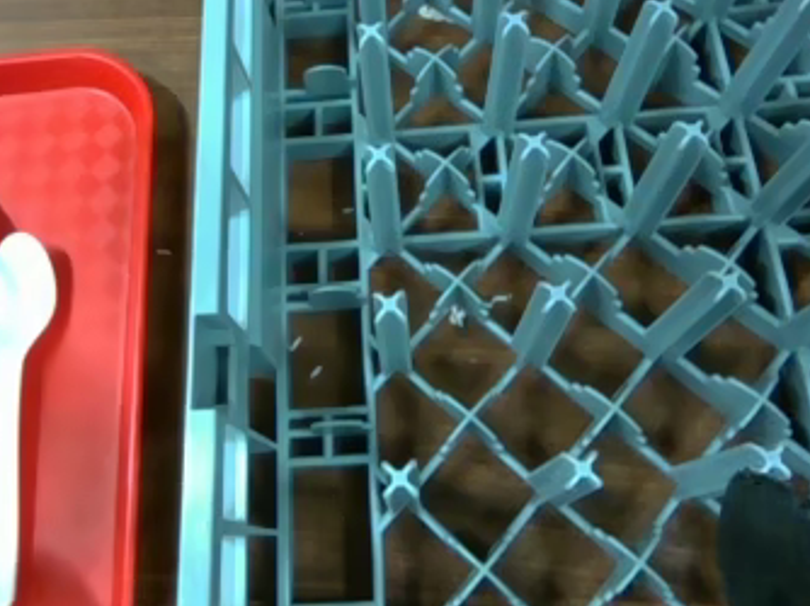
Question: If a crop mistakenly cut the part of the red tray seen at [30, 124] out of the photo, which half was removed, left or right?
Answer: left

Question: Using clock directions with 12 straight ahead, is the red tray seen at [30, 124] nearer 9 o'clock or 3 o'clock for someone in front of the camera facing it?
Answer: 3 o'clock

